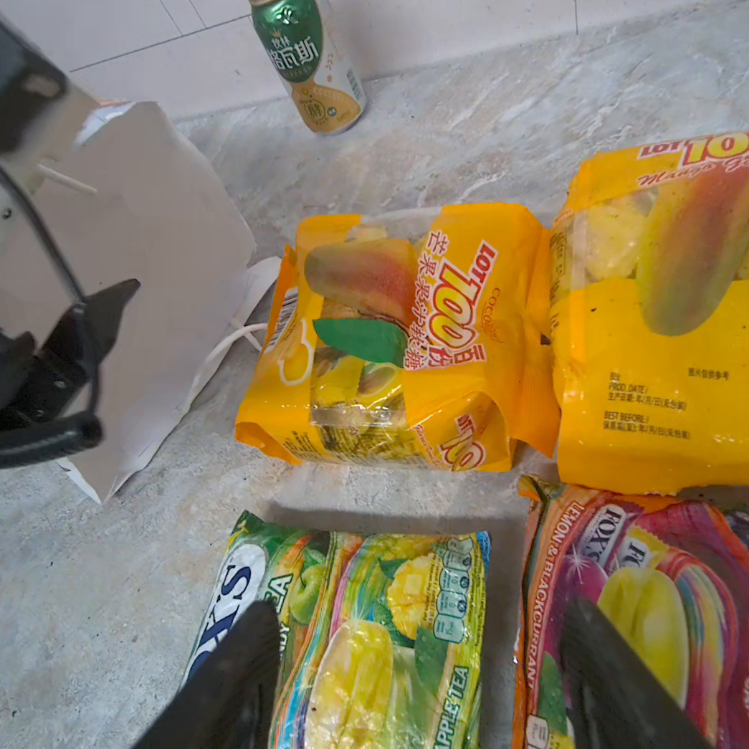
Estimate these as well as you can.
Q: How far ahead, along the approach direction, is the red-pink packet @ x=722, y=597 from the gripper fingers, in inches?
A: About 1.8 in along the axis.
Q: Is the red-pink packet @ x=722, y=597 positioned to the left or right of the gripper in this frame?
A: Right for the red-pink packet @ x=722, y=597.
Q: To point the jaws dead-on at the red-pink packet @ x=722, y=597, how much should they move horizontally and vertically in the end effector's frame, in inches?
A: Move the gripper 4.1 in to the right and 2.1 in down.
